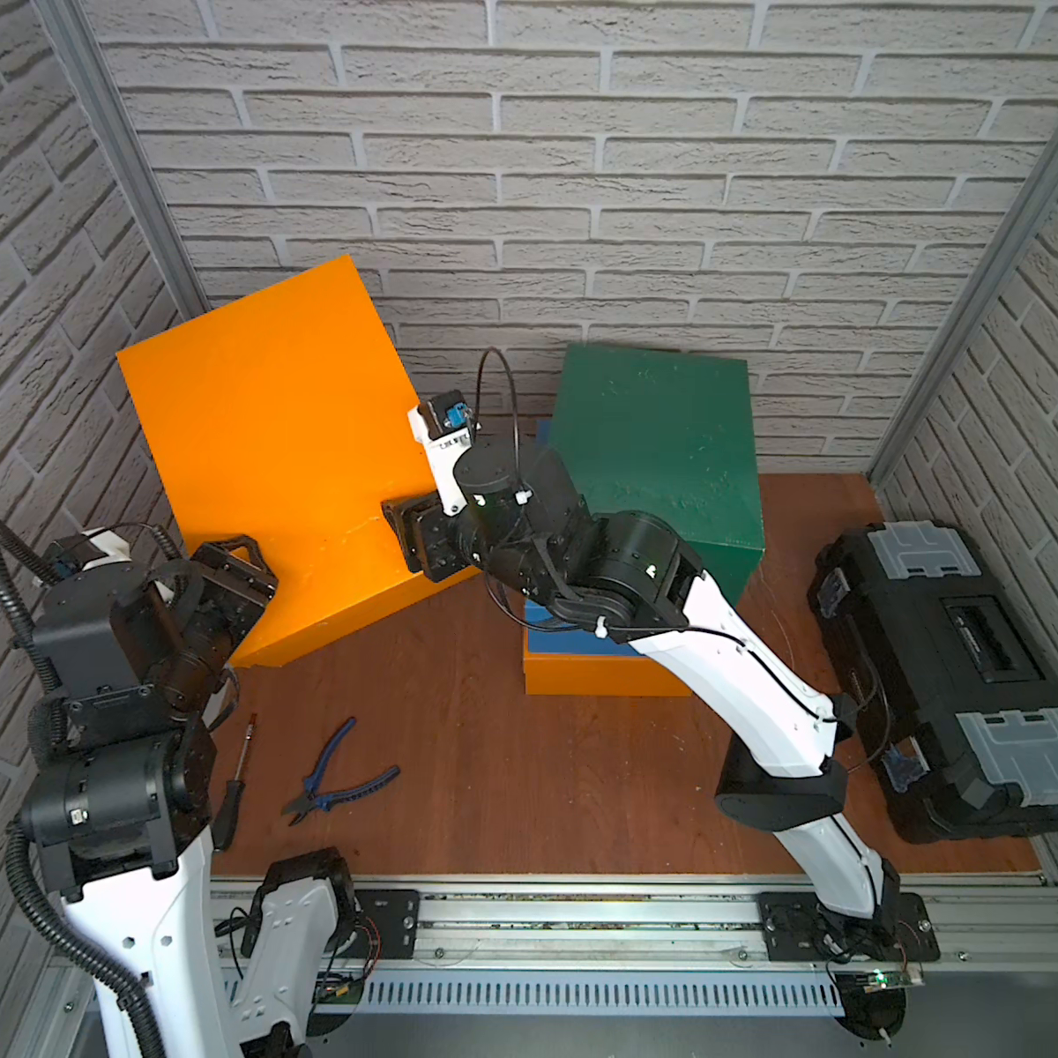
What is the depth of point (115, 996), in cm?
33.1
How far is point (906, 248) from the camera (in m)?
0.933
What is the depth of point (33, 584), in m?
0.689
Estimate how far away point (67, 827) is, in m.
0.340
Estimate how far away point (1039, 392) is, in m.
0.865
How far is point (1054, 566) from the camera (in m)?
0.838
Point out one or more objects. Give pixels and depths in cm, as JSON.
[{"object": "black plastic toolbox", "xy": [959, 719], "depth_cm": 73.9}, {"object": "blue handled pliers", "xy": [308, 799], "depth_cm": 83.7}]
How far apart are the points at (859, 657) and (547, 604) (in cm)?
62.4
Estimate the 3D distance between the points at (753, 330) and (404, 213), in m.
0.573
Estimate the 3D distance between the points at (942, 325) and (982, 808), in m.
0.740
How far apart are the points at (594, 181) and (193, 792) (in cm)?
84.4
